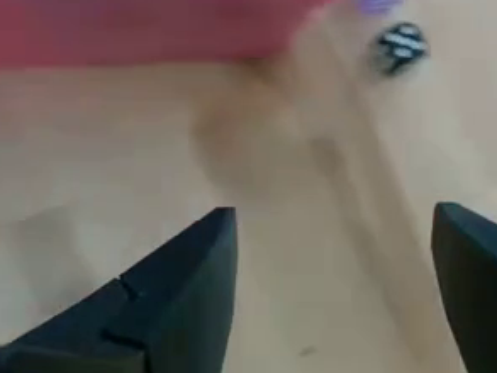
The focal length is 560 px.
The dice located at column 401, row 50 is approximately 1.8 centimetres in width.
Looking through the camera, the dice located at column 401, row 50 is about 18.9 centimetres away.
